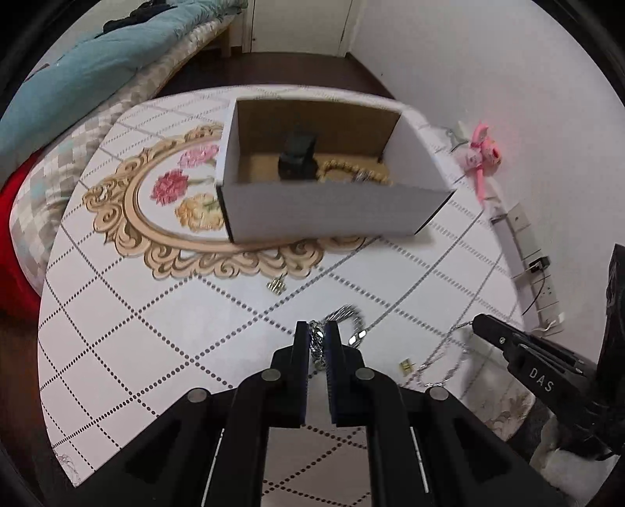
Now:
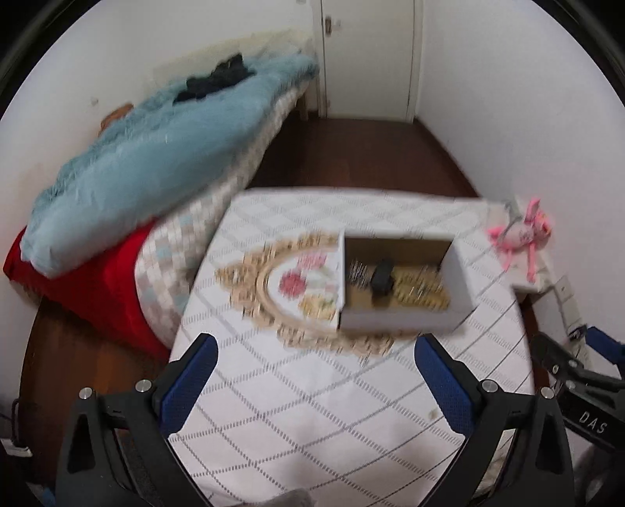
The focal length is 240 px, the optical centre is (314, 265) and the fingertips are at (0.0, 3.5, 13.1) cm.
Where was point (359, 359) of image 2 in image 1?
[271, 282]
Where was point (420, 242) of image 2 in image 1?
[352, 112]
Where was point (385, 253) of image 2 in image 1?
[301, 125]
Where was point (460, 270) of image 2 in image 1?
[417, 146]
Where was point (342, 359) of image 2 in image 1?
[242, 285]
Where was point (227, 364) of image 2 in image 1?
[87, 317]
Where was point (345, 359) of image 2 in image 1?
[246, 284]
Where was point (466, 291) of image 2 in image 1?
[433, 167]
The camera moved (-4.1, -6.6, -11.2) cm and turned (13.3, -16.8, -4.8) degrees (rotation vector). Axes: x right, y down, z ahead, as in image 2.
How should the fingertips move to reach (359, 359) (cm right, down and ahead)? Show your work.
Same point in image 1: (271, 282)
Lens distortion: too large to triangulate
Depth by eye ≈ 28.5 cm
Right of the camera ≈ 5.8 cm
Down from the camera ≈ 12.0 cm
Offset = (right, down, depth) − fingertips = (5.8, 12.0, 28.5) − (0.0, 3.5, 13.1) = (5.8, 8.5, 15.4) cm
Between the fingers? no
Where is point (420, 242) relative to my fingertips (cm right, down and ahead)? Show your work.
Same point in image 1: (352, 112)
Lens distortion: too large to triangulate
Depth by eye ≈ 32.1 cm
Right of the camera ≈ 15.2 cm
Down from the camera ≈ -3.2 cm
Offset = (right, down, depth) − fingertips = (15.2, -3.2, 32.1) − (0.0, 3.5, 13.1) = (15.2, -6.7, 19.0) cm
Between the fingers? no
